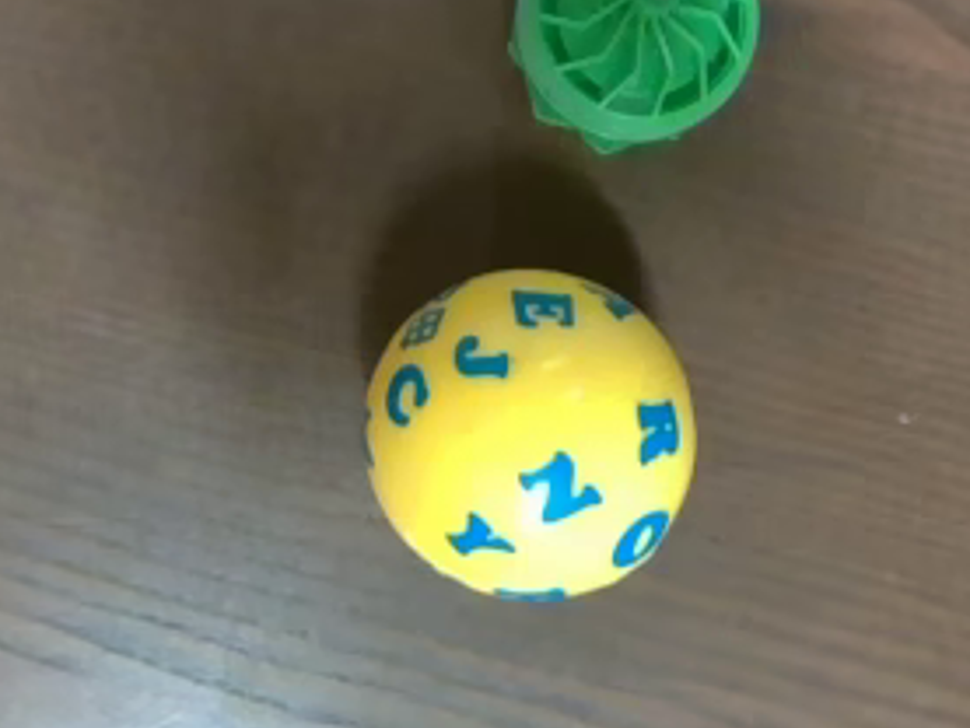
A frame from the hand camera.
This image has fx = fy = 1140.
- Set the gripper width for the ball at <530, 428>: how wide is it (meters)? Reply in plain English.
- In reality, the ball at <530, 428> is 0.062 m wide.
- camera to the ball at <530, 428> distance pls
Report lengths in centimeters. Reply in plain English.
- In camera coordinates, the ball at <530, 428> has a depth of 20.0 cm.
